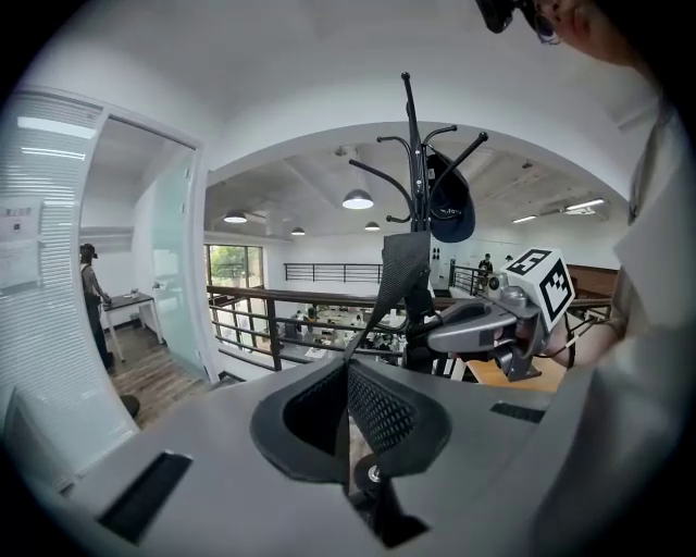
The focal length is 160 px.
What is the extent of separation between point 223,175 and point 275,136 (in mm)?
742

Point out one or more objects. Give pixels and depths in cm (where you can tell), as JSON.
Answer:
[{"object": "rack", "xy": [412, 162], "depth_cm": 38.1}, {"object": "strap", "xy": [401, 265]}]

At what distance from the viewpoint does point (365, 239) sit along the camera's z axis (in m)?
6.464

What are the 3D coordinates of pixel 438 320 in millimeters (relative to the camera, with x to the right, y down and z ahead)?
(127, 56, 205)

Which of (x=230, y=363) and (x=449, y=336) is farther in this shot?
(x=230, y=363)

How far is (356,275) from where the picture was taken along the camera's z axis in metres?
6.788

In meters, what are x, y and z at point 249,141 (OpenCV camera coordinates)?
(-0.829, -1.182, 1.035)

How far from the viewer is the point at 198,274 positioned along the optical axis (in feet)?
3.884

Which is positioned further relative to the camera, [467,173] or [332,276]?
[332,276]

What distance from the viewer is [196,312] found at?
3.860 ft

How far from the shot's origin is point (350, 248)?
6634 millimetres

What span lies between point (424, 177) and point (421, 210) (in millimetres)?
92

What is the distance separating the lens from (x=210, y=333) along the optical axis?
4.259ft

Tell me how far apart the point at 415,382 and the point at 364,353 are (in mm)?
1290

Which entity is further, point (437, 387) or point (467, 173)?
point (467, 173)

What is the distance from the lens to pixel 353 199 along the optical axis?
7.961 ft

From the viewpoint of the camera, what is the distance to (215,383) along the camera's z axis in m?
1.287

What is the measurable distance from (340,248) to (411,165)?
640.6cm
